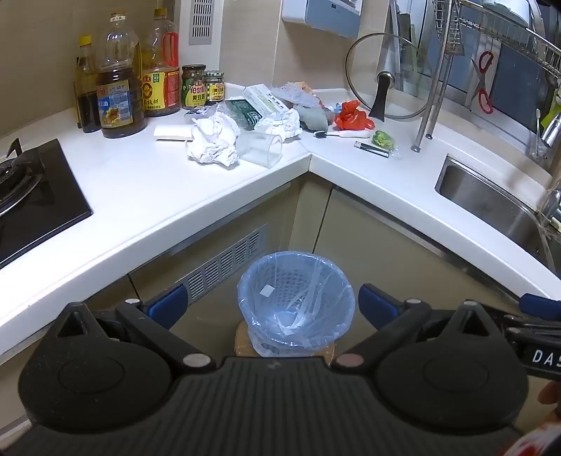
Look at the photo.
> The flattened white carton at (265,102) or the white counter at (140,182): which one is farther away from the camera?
flattened white carton
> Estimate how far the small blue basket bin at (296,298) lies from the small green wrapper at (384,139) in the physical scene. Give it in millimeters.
466
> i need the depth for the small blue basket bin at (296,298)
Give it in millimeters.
681
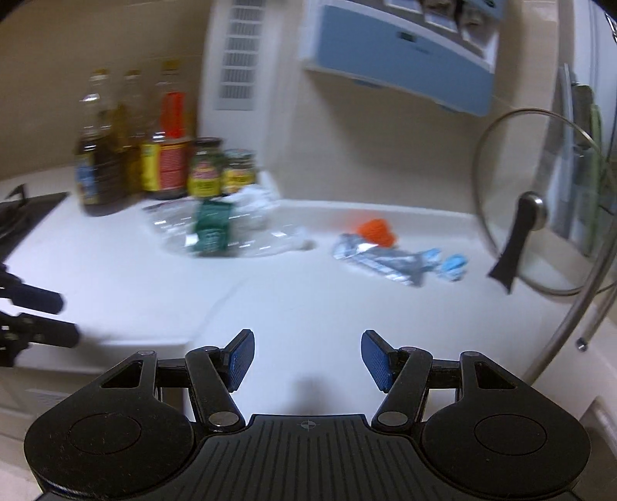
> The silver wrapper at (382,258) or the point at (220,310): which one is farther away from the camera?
silver wrapper at (382,258)
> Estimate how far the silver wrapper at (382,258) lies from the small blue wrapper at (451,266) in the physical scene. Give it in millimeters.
117
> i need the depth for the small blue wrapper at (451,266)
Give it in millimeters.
411
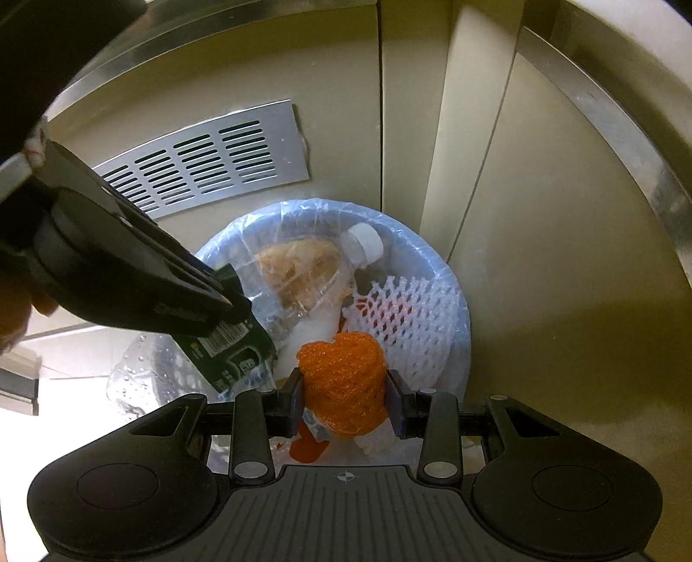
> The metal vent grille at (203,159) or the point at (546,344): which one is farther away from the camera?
metal vent grille at (203,159)
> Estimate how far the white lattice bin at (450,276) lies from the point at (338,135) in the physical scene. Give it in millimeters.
132
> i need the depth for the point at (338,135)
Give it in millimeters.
214
